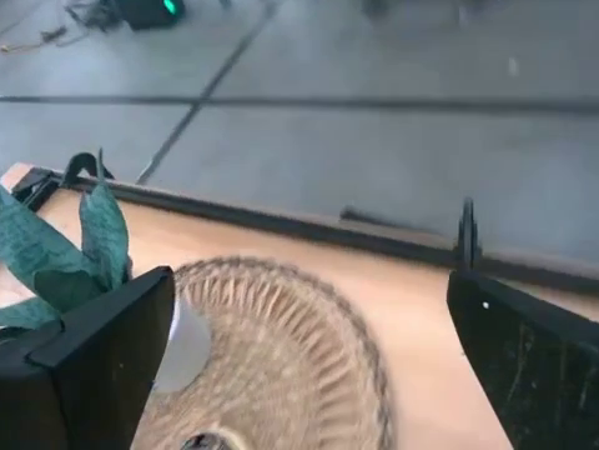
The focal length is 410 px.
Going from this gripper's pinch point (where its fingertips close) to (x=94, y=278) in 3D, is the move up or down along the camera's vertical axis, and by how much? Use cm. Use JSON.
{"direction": "down", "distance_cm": 2.7}

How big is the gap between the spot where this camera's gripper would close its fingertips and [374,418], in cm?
29.3

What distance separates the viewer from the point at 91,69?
114.01 inches

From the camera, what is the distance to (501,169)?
1.500 m

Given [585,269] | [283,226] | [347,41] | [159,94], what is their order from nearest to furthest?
[585,269]
[283,226]
[347,41]
[159,94]

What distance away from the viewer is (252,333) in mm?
437

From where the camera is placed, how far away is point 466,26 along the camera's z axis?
6.713 ft

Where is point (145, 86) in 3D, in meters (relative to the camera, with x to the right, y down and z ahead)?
(-0.990, -0.884, 2.507)

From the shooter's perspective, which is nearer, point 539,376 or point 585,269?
point 539,376

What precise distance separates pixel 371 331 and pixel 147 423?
24.8 cm

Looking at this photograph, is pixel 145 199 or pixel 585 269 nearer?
pixel 585 269

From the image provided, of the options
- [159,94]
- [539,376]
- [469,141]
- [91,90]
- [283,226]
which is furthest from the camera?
[91,90]

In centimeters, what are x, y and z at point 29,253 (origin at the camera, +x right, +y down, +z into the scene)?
(-21.8, 2.3, 31.0)

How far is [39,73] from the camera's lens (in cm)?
314.7

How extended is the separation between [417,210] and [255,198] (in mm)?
640

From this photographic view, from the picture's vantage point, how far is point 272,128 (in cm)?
191.4

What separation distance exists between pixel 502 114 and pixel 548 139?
0.678 ft

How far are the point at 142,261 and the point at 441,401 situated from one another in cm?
40.5

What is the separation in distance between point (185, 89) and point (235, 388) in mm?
2266

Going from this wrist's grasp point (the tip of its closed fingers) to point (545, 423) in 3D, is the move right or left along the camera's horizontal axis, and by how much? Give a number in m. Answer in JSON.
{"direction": "right", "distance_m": 0.042}

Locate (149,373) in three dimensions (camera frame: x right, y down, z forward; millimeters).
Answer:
(-36, 35, 94)

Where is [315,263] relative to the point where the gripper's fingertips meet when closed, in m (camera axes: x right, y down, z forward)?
(0.013, 0.027, 0.364)

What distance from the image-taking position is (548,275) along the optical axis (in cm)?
38.2

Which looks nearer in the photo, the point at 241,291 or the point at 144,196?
the point at 241,291

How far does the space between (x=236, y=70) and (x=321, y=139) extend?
884 mm

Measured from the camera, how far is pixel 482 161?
1.534m

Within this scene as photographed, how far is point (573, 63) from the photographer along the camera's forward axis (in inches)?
68.13
